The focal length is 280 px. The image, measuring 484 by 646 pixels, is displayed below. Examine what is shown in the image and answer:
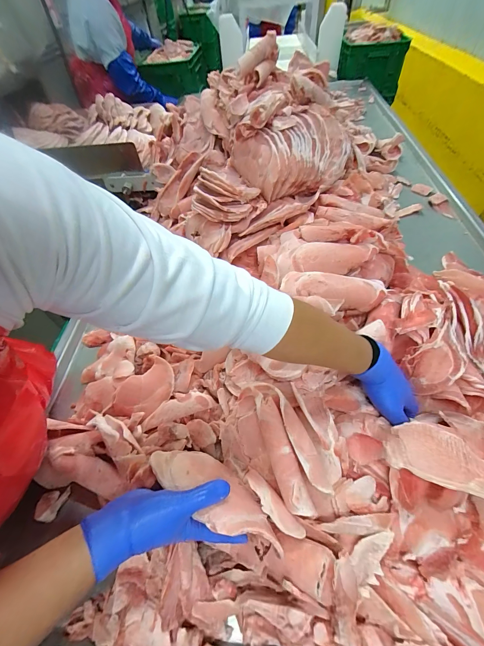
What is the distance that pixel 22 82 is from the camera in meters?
1.11

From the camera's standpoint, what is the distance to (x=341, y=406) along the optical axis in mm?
486

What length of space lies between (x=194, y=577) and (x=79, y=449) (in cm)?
27.4

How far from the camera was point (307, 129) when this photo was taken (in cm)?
67.1

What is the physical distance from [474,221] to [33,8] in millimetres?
1773

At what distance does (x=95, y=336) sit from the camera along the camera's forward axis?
697 millimetres

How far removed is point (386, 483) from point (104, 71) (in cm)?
233.3

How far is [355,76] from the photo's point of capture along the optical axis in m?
1.49

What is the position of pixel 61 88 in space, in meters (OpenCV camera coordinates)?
(-0.805, -1.045, 1.232)

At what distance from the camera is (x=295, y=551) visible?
0.38 m

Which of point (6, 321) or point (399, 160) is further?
point (399, 160)

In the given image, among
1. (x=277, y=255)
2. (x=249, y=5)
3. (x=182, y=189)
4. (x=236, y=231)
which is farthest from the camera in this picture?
(x=249, y=5)

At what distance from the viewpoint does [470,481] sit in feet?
1.17

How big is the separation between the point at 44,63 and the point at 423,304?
1737 millimetres

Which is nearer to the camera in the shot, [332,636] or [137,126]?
[332,636]

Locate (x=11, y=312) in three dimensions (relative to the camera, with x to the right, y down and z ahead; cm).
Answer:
(-16.1, -0.8, 19.7)

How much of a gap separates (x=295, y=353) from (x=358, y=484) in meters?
0.21

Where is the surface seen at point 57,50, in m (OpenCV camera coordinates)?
(-0.777, -1.145, 1.158)

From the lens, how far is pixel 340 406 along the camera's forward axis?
0.49 m

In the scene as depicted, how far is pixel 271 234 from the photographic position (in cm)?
71.4

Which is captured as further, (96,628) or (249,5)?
(249,5)

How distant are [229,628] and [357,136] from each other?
1.50 metres

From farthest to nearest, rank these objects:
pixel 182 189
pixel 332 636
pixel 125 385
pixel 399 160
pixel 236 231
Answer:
pixel 399 160 → pixel 182 189 → pixel 236 231 → pixel 125 385 → pixel 332 636
